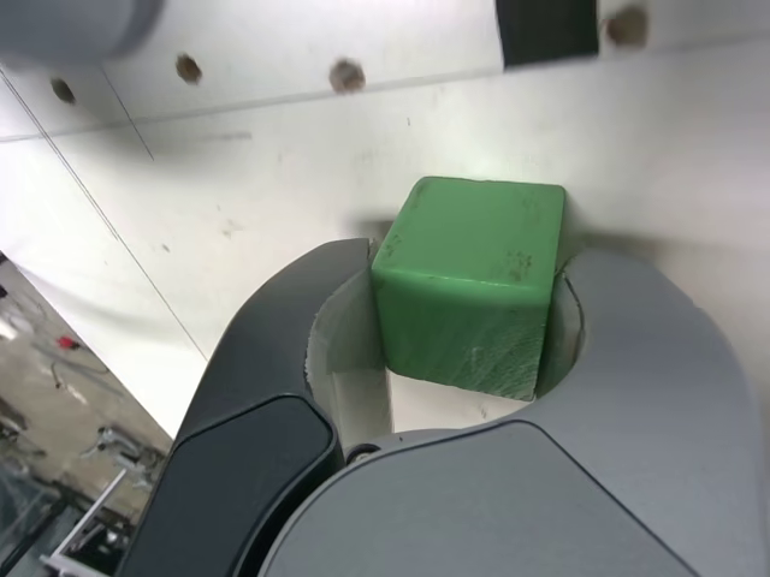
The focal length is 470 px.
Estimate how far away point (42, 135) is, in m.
0.18
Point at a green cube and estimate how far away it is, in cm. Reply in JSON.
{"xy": [475, 275], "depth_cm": 10.0}
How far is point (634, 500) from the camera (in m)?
0.05
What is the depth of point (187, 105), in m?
0.15
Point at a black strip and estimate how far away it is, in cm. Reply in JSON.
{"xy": [546, 30], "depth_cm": 10.0}
